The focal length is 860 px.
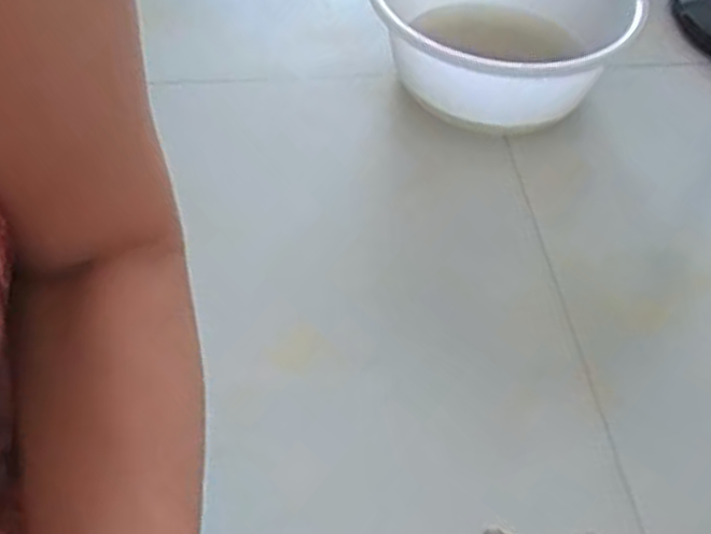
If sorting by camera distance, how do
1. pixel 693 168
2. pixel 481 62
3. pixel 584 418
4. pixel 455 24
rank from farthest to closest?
1. pixel 693 168
2. pixel 455 24
3. pixel 481 62
4. pixel 584 418

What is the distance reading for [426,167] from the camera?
3.576ft

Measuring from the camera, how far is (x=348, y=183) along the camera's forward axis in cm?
107.7

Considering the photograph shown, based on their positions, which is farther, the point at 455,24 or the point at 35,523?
the point at 455,24

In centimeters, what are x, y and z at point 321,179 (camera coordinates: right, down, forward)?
(-4.2, -11.1, 108.0)

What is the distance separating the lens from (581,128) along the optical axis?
1101 mm

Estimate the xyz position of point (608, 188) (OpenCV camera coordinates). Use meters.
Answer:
(0.334, -0.103, 1.114)

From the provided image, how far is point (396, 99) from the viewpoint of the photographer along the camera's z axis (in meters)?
1.165

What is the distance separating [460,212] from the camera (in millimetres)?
1057

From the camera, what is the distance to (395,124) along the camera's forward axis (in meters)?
1.148

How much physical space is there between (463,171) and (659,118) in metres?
0.598

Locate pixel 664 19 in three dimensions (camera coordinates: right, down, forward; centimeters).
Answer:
(48.1, -38.5, 130.3)

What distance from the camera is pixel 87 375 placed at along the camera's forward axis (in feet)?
1.019

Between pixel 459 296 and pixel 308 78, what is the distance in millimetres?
414

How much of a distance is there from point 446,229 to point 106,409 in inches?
30.08

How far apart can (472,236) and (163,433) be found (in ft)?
2.495

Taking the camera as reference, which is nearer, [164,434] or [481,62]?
[164,434]

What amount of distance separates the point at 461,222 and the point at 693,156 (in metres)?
0.692

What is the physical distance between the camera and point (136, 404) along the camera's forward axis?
0.309 m

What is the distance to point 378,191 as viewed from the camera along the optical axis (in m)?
1.065

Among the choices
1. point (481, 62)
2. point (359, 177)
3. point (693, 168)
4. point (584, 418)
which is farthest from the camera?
point (693, 168)

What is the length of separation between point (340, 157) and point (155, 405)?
817 mm

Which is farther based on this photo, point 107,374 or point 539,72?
point 539,72
